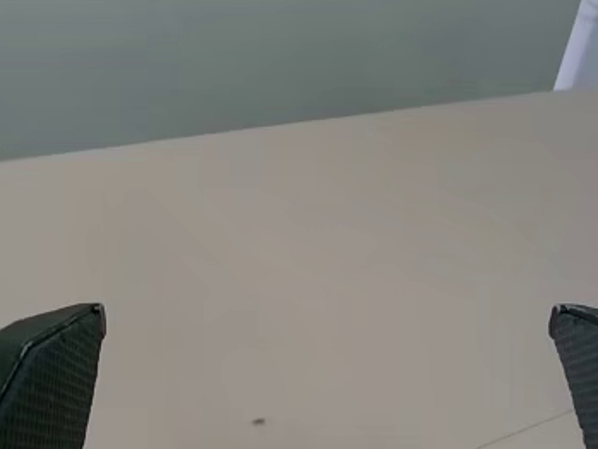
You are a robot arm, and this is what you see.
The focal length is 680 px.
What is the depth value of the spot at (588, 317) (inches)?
About 3.8 in.
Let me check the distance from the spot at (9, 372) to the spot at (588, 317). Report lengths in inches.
About 3.0 in.
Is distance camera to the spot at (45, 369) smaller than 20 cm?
Yes.
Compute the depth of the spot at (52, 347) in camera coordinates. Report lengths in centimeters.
About 7.9 cm.
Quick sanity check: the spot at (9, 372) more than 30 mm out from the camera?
Yes.
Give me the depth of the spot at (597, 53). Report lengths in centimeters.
About 107.4 cm.
